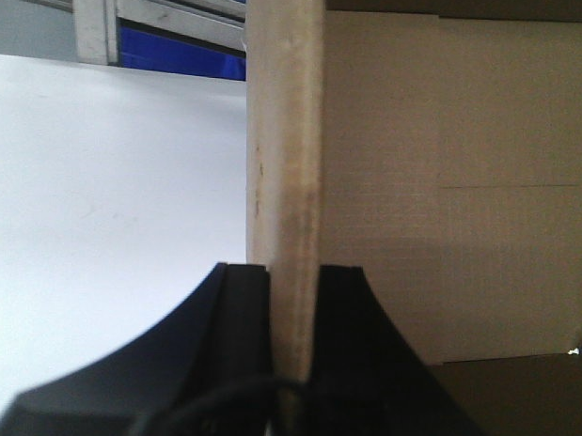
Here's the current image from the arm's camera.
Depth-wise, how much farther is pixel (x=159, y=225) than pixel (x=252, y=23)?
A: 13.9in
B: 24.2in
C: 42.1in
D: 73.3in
A
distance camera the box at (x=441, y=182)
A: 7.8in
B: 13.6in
B
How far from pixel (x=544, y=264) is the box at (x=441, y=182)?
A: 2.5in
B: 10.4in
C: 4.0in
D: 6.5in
C
